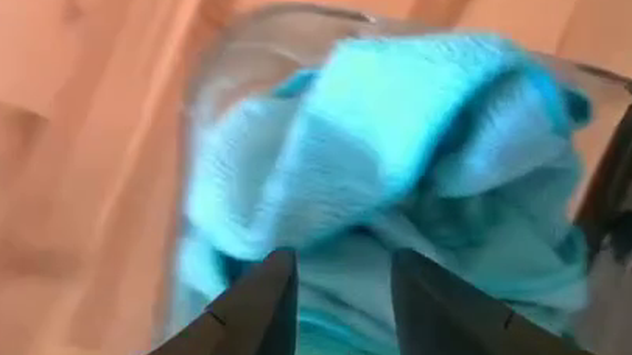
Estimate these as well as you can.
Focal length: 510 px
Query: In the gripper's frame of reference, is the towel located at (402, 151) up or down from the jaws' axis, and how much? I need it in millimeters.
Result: 20 up
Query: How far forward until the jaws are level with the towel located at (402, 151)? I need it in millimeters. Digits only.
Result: 25
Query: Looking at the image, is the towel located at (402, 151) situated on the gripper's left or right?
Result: right
